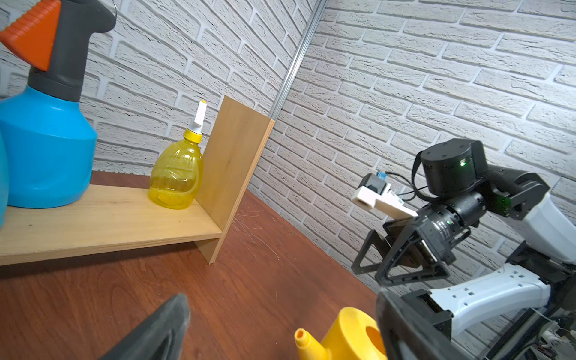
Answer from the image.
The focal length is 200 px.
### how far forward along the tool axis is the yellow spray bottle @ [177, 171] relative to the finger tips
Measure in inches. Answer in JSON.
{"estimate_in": 10.1}

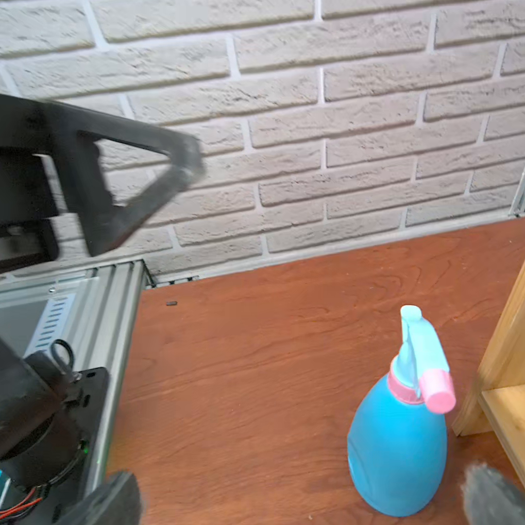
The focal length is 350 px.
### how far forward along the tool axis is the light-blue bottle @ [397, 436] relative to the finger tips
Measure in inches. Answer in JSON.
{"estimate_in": 4.6}

